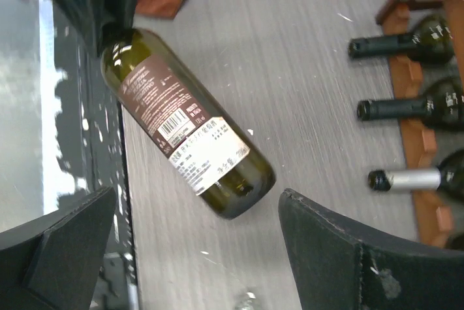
Query: If this photo were flipped top-to-bottom, on which side of centre would the rack at pixel x=433, y=212 be: left or right?
(1) left
(2) right
Result: (2)
Query: In photo terms, if a rope tied to the labelled bottle at pixel x=438, y=107 is pulled rightwards, does the labelled bottle at pixel x=438, y=107 move toward the centre or away from the centre?
(1) toward the centre
(2) away from the centre
Result: (2)
